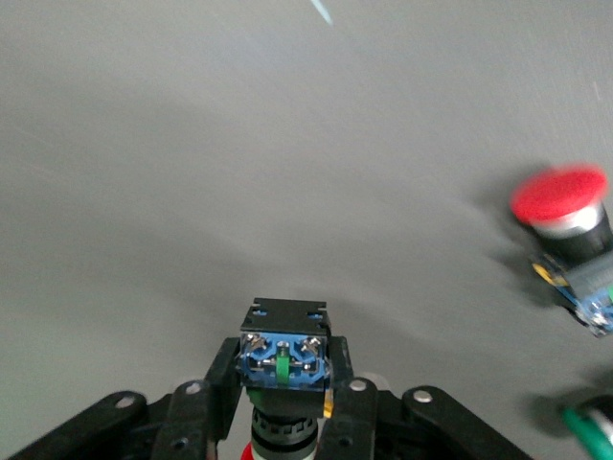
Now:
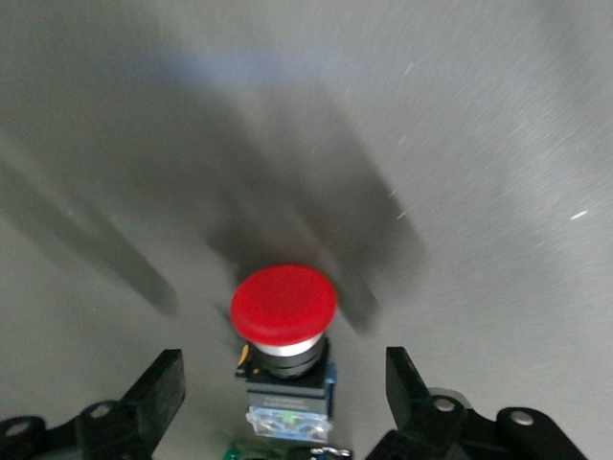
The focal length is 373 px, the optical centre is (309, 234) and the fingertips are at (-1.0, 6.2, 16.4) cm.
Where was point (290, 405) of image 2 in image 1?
[611, 277]
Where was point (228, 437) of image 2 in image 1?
[550, 400]
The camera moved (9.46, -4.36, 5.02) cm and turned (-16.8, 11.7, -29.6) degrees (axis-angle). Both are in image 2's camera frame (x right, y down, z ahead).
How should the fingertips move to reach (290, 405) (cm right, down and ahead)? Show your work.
Match in image 1: (611, 277)
Lens distortion: small
With the camera's turn undone = (611, 277) rotated by (16.8, -11.7, 29.6) degrees = (471, 278)
Parallax in x = 471 - 290 = 181 px
Pixels from centre = 471 - 309 = 162 px
Depth = (focal length * move right - pixels from centre * move ahead) / parallax = (373 * 9.46 - 162 * 5.02) / 181 = (3528.58 - 813.24) / 181 = 2715.34 / 181 = 15.0 cm
Right of the camera = (x - centre x) * depth / focal length = (290 - 309) * 15.0 / 373 = -0.8 cm
Down from the camera = (y - centre y) * depth / focal length = (405 - 234) * 15.0 / 373 = 6.9 cm
From the fingertips = (right, down, depth) - fingertips = (-0.8, 6.9, 15.0) - (-1.0, 6.2, 16.4) = (0.2, 0.7, -1.4) cm
Between the fingers? yes
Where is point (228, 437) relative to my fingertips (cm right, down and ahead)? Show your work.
Match in image 1: (550, 400)
Lens distortion: small
With the camera's turn undone = (550, 400) rotated by (16.8, -11.7, 29.6) degrees = (372, 338)
Parallax in x = 372 - 228 = 144 px
Pixels from centre = 372 - 309 = 63 px
Depth = (focal length * move right - pixels from centre * move ahead) / parallax = (373 * 9.46 - 63 * 5.02) / 144 = (3528.58 - 316.26) / 144 = 3212.32 / 144 = 22.3 cm
Right of the camera ≈ -4.9 cm
Down from the camera ≈ 12.3 cm
From the fingertips = (right, down, depth) - fingertips = (-4.9, 12.3, 22.3) - (-1.0, 6.2, 16.4) = (-3.9, 6.1, 5.9) cm
Between the fingers? no
